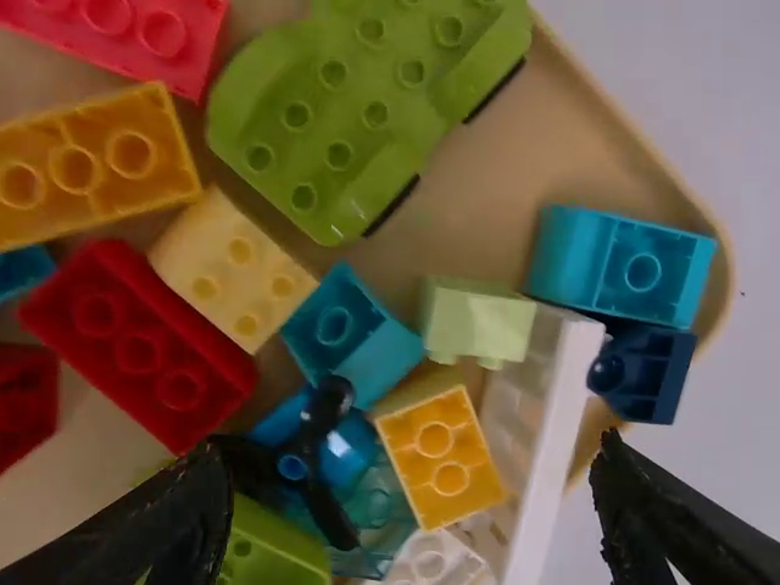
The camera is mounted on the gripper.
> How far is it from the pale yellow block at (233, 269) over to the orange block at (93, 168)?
distance from the pale yellow block at (233, 269) to the orange block at (93, 168) is roughly 4.9 centimetres
